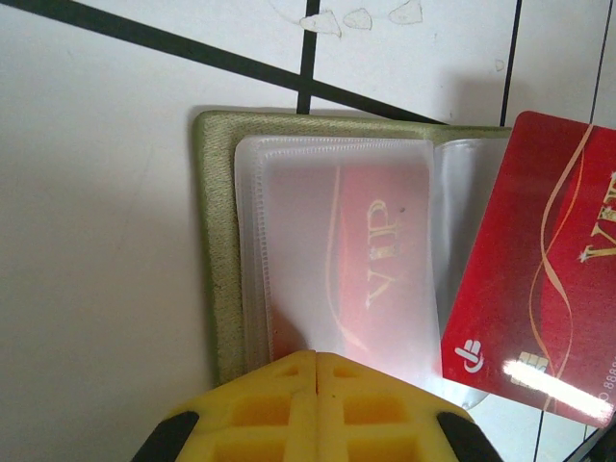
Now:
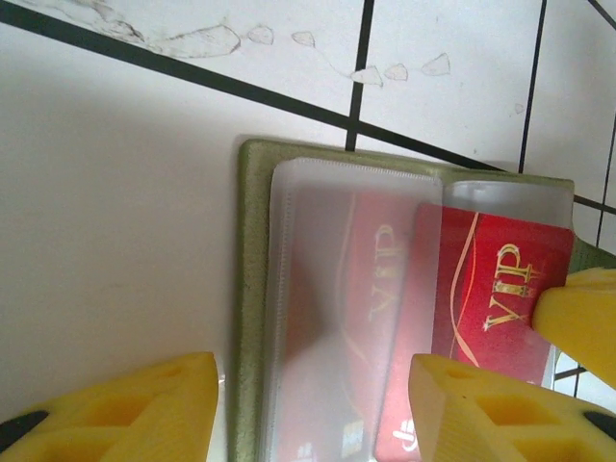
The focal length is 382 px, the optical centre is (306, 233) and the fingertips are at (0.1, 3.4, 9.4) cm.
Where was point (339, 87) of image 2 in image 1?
[285, 36]
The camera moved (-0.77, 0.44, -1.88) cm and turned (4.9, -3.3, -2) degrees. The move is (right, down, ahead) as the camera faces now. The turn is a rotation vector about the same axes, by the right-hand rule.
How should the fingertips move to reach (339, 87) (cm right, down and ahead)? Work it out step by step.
Same point in image 1: (285, 36)
Lens distortion: small
With the camera's turn undone = (285, 36) rotated by (-4.9, 3.3, 2) degrees = (313, 76)
Disparity in x = 313 - 339 = -26 px
Pixels from centre = 313 - 306 = 7 px
Depth = (focal length * move right - pixels from centre * move ahead) / disparity = (382 * (-0.77) - 7 * (-1.88)) / (-26) = (-294.14 - (-13.16)) / (-26) = -280.98 / (-26) = 10.8 cm
Right of the camera = (x - centre x) * depth / focal length = (339 - 306) * 10.8 / 382 = 0.9 cm
Down from the camera = (y - centre y) * depth / focal length = (87 - 233) * 10.8 / 382 = -4.1 cm
From the fingertips = (right, down, depth) - fingertips = (0.9, -4.1, 10.8) - (0.1, 3.4, 9.4) = (0.8, -7.5, 1.4) cm
Would closing now pinch that exact spot? no
